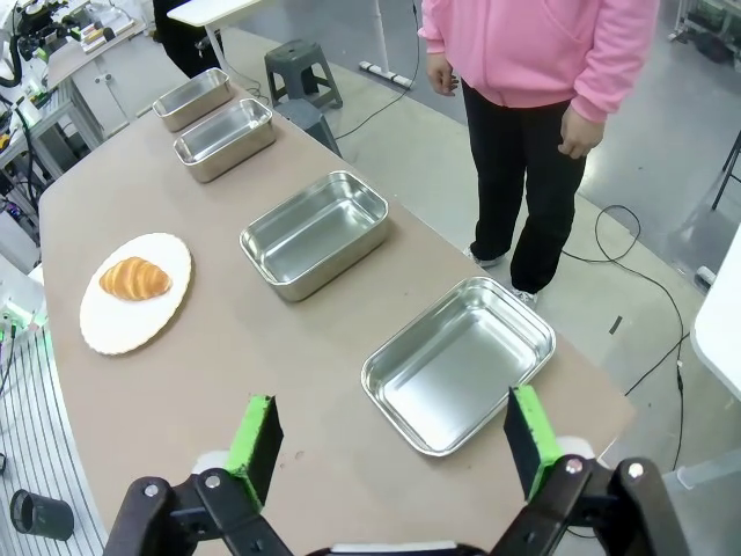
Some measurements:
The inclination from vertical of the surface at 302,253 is 90 degrees.
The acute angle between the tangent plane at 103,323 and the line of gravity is 81 degrees.
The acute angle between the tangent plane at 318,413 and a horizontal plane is 0 degrees.
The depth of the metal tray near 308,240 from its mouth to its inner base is 51 millimeters.
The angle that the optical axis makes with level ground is 55 degrees.
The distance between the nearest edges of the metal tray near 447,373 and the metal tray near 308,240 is 127 millimeters.
